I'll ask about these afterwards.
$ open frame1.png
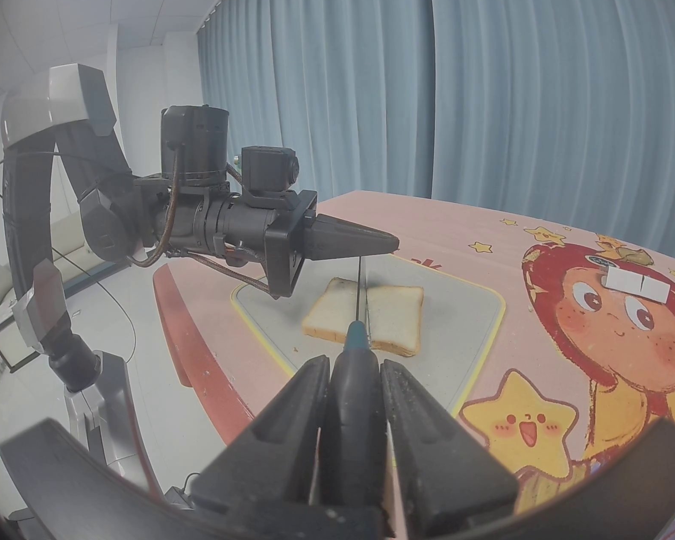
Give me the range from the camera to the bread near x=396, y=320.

Approximately 18.3cm

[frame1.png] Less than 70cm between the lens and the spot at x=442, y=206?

Yes

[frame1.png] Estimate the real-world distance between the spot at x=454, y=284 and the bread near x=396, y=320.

Approximately 9.8cm

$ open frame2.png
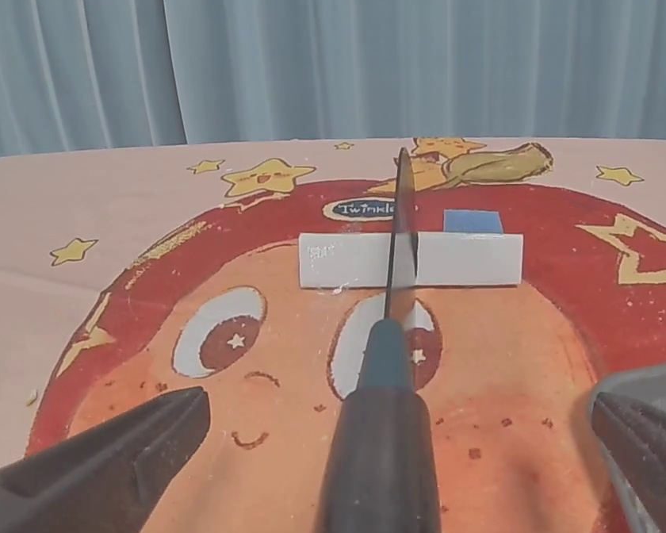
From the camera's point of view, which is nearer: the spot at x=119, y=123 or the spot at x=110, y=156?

The spot at x=110, y=156

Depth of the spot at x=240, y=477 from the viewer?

Approximately 14.1cm

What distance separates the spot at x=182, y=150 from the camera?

Approximately 45.3cm

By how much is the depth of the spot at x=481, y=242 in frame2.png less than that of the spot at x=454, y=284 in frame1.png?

3.0cm

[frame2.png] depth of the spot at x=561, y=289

Approximately 19.5cm

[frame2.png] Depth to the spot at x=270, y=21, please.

Approximately 80.4cm

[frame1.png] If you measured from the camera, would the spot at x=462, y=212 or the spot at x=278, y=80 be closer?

The spot at x=462, y=212

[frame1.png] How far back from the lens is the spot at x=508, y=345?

Approximately 15.4cm

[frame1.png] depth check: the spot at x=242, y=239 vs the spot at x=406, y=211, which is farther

The spot at x=406, y=211

